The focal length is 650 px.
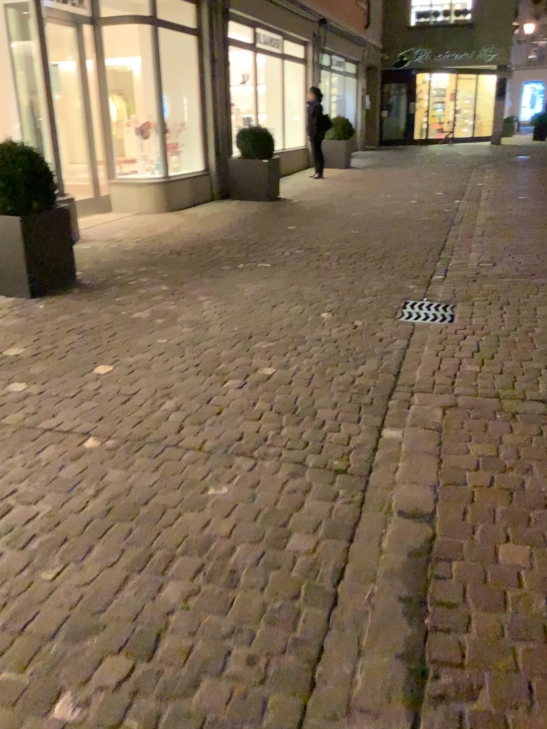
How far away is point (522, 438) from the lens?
2714 millimetres

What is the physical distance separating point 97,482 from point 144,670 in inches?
36.5

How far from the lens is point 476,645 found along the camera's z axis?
5.54 feet

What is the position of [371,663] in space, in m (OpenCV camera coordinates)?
(0.25, 0.75, 1.66)

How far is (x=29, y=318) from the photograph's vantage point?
4252 mm

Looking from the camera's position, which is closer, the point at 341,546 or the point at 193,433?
the point at 341,546

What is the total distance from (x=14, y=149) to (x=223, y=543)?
371 cm

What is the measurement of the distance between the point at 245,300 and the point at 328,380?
1.50m

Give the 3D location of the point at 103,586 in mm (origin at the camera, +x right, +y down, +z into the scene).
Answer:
(-490, 642, 1908)

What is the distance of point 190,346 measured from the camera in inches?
150

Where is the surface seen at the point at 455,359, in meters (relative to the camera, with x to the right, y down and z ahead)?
(1.00, -0.03, 3.60)

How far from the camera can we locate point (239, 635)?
174cm

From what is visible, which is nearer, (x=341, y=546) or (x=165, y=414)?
(x=341, y=546)

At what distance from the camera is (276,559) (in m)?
2.03

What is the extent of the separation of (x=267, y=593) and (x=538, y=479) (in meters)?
1.15

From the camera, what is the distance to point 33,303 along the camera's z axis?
4565mm

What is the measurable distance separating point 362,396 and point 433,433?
0.46m

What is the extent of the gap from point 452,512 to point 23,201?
3.73 m

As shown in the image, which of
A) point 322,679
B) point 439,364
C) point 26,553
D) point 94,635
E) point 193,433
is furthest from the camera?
point 439,364

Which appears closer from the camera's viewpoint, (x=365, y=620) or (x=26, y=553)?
(x=365, y=620)

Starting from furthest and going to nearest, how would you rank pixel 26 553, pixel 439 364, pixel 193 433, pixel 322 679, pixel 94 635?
pixel 439 364 > pixel 193 433 > pixel 26 553 > pixel 94 635 > pixel 322 679

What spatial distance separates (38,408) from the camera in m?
3.03

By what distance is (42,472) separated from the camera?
8.18 feet
